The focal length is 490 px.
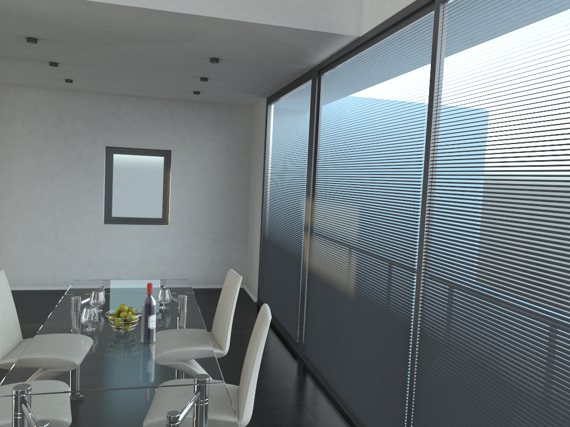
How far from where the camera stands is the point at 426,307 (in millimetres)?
2580

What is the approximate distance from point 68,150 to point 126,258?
1.67 metres

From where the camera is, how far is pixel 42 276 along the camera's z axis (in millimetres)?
6710

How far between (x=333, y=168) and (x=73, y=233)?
4.33m

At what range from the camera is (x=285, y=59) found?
430 centimetres

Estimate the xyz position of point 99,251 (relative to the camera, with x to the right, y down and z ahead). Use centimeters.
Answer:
(-258, 52, 688)

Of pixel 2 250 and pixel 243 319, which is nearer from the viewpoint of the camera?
pixel 243 319

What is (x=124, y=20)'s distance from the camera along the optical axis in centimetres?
341

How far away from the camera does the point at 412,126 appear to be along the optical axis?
283 centimetres

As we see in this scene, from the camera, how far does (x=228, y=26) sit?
344 centimetres

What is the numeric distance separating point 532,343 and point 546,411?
0.24m

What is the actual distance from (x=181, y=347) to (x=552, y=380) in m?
1.75

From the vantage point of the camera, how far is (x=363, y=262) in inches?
135

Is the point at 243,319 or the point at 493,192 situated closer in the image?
the point at 493,192

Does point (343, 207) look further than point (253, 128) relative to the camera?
No

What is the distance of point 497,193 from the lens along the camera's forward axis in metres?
2.07

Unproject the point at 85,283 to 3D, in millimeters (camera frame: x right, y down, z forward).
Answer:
(-1623, 568, 4014)

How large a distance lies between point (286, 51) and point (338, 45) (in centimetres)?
47

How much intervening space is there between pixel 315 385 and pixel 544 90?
2951 millimetres

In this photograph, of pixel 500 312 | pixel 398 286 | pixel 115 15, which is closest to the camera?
pixel 500 312

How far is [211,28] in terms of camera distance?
350 cm

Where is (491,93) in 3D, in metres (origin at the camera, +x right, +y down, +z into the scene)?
(0.89, -0.52, 2.13)

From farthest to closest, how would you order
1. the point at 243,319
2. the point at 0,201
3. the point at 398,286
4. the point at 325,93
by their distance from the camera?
the point at 0,201, the point at 243,319, the point at 325,93, the point at 398,286
